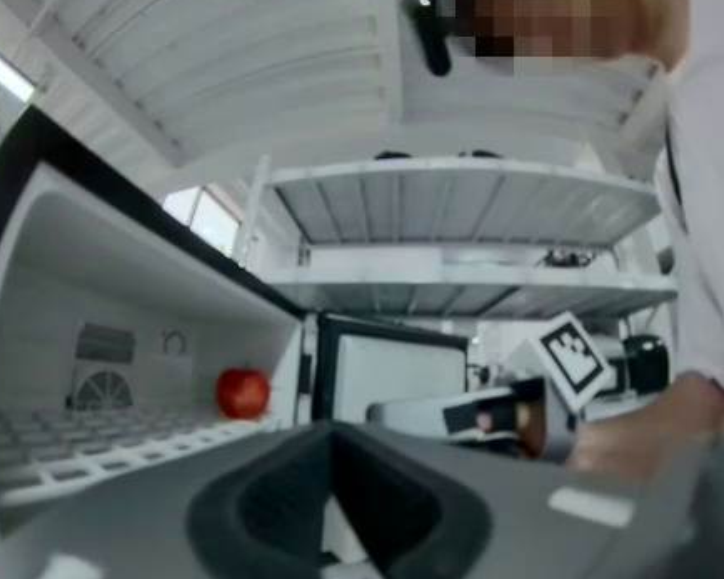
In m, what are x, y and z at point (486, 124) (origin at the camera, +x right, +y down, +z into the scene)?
(0.858, -1.103, 1.473)

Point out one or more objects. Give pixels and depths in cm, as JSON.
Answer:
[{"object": "red fruit", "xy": [242, 392], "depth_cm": 28.4}]

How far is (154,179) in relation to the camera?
179.4 cm

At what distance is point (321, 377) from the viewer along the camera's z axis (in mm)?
367

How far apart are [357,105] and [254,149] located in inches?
32.77

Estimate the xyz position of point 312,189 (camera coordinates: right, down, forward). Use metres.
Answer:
(-0.193, -0.410, 0.971)

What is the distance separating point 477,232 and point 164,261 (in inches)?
52.06

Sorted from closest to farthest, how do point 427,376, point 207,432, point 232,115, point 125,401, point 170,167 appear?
point 207,432 → point 125,401 → point 427,376 → point 232,115 → point 170,167

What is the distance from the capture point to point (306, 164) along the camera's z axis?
1.588 m

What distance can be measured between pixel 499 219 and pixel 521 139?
2.858ft

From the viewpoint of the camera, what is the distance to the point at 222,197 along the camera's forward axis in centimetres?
385.4

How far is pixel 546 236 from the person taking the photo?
1210 mm

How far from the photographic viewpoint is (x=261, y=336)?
380 mm

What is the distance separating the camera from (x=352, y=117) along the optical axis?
1.602 metres

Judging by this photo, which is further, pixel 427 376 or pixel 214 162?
pixel 214 162

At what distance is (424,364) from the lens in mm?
506

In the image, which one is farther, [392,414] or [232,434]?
[232,434]

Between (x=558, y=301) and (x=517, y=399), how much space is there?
981mm
